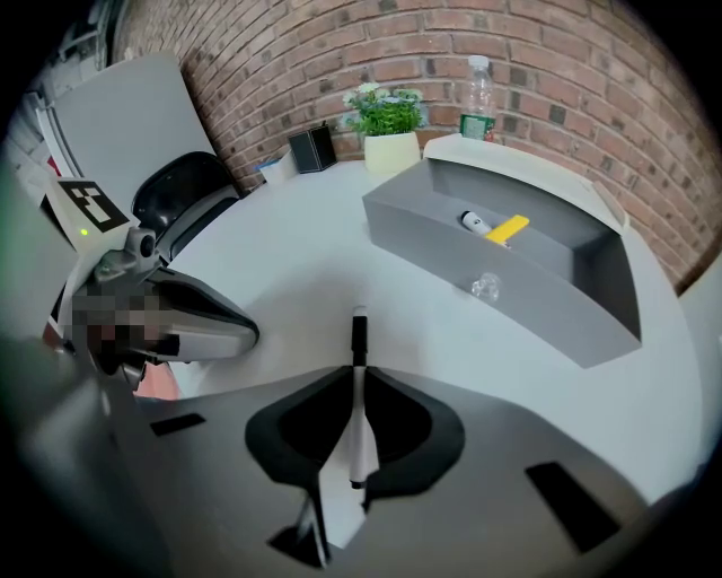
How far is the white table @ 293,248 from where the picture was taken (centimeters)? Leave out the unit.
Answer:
21.5
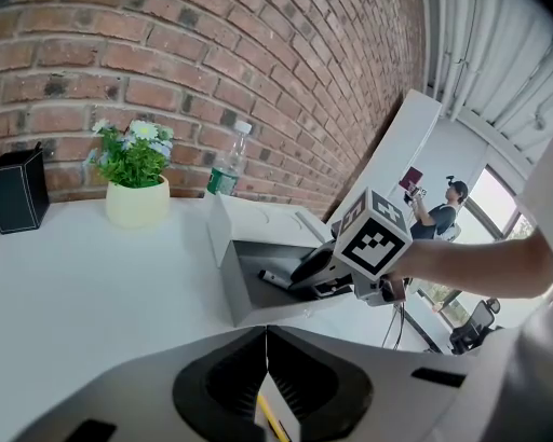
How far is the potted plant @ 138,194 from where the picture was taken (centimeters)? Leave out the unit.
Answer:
21.8
